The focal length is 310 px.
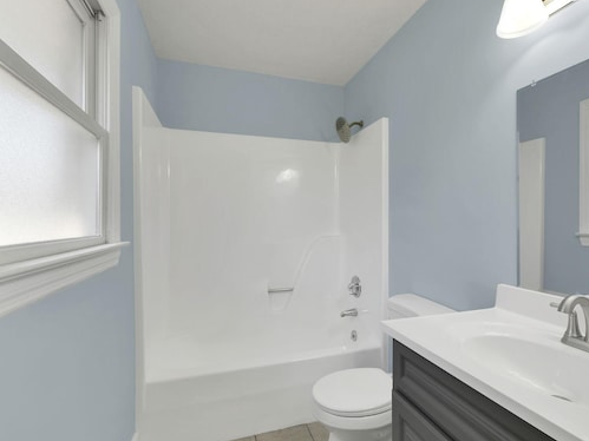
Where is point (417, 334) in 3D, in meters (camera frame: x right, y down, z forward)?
(0.39, 0.36, 0.94)

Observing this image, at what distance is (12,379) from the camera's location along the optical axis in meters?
0.75

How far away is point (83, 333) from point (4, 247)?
50cm

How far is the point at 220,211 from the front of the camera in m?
2.52

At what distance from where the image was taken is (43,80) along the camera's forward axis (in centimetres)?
86

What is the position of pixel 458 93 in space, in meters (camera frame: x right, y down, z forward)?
(0.80, -0.61, 1.44)

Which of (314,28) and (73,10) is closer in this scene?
(73,10)

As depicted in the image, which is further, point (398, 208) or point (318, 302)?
point (318, 302)

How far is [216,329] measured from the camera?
8.12 feet

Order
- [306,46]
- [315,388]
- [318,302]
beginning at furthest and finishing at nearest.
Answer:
1. [318,302]
2. [306,46]
3. [315,388]

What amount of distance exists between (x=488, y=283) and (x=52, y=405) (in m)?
1.55

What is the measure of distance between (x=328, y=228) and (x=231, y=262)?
0.87 metres

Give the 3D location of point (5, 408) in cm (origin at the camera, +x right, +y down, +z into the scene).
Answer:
(-62, 41, 73)

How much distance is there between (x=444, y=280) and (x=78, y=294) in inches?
60.0

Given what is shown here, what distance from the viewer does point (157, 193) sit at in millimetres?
2287

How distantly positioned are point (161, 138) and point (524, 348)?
2.37m

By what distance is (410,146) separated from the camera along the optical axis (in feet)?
5.93

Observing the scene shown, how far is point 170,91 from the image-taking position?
2.52 meters

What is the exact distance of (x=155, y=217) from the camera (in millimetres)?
2214

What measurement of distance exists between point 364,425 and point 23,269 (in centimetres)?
126

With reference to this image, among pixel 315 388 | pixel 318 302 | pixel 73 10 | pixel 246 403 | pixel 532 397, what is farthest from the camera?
pixel 318 302

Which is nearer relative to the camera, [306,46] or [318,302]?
[306,46]

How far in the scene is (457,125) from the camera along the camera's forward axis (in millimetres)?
1446
